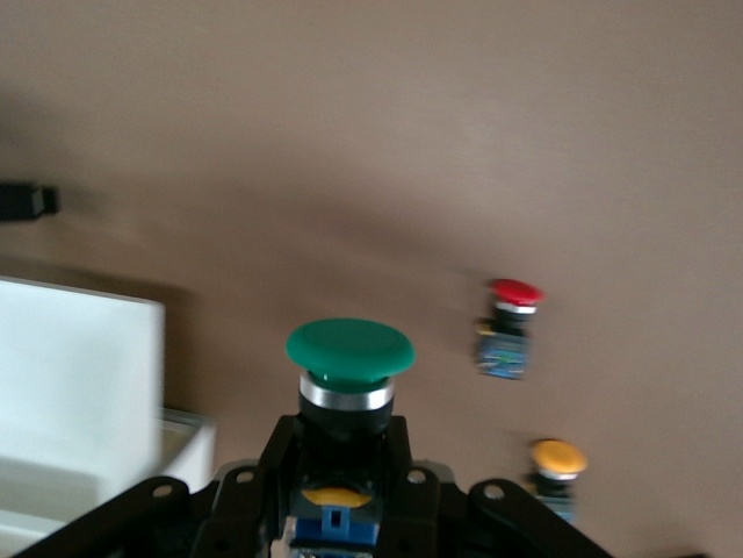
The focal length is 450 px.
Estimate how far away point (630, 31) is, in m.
0.332
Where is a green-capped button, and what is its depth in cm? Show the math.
Position in the image: (350, 355)
Edge pixels: (289, 355), (413, 355)
Size in pixels = 413 - 289 = 124 px
Actual size ≈ 3.9 cm
Depth = focal length * actual size / size in pixels = 450 * 3.9 / 124 = 14.2 cm
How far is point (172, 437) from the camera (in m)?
0.408
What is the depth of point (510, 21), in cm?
33.8
